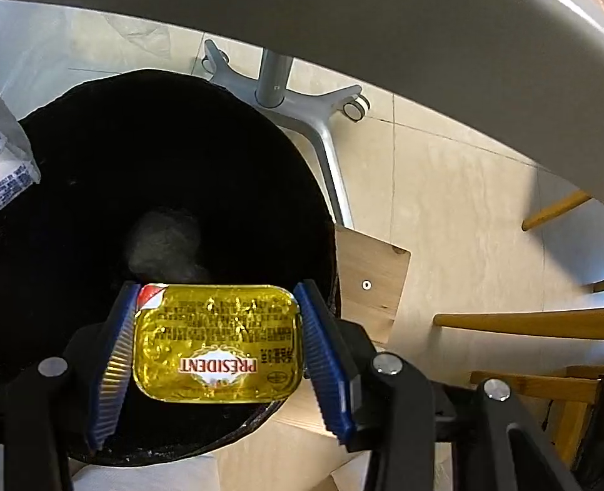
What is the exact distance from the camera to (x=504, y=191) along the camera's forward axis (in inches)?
42.49

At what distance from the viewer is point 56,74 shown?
22.25 inches

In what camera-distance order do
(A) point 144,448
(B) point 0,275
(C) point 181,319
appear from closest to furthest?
(C) point 181,319 < (A) point 144,448 < (B) point 0,275

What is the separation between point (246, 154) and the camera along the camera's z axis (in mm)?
232

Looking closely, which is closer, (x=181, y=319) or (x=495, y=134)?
(x=495, y=134)

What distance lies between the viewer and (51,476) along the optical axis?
0.139ft

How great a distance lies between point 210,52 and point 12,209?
77.6cm

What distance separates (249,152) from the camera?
23.0cm

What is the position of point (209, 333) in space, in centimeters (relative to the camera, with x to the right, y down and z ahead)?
(-2.6, 2.5, 10.5)

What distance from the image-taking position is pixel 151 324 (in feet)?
0.335

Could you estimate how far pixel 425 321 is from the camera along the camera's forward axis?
938 millimetres

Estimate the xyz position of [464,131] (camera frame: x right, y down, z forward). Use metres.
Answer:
(0.521, -0.332, 1.092)

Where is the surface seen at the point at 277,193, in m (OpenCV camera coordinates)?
(-0.015, -0.031, 0.233)

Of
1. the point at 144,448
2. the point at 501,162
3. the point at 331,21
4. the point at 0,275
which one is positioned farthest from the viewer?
the point at 501,162

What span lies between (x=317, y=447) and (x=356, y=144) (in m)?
0.760

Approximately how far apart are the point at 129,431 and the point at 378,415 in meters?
0.155

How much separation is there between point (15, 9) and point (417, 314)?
1.045m

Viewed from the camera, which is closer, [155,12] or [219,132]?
[155,12]

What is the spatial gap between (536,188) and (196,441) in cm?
129.6

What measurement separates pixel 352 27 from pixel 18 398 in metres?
0.093

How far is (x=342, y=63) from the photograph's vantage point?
69 mm

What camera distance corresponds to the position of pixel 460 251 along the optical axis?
0.996 m

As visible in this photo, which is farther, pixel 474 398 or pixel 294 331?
pixel 294 331
